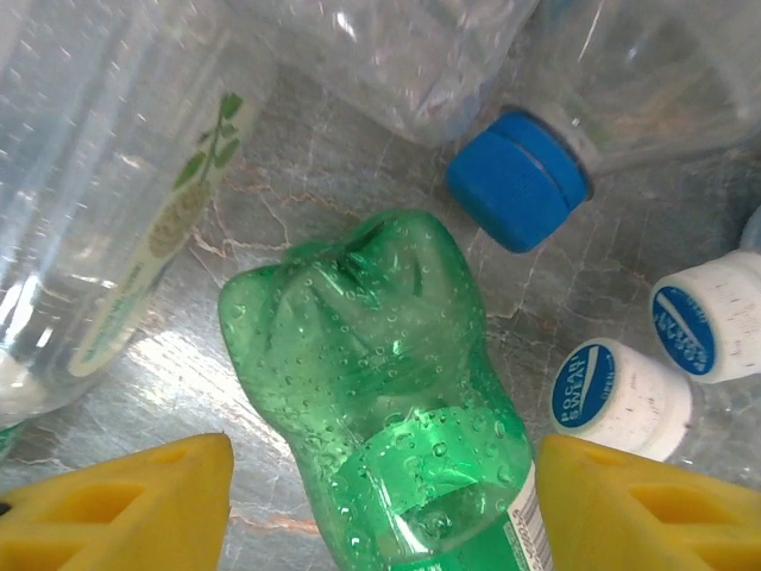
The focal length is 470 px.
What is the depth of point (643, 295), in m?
0.153
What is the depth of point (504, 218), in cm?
10.8
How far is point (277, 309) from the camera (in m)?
0.095
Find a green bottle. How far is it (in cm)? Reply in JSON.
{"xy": [354, 339], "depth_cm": 9.2}
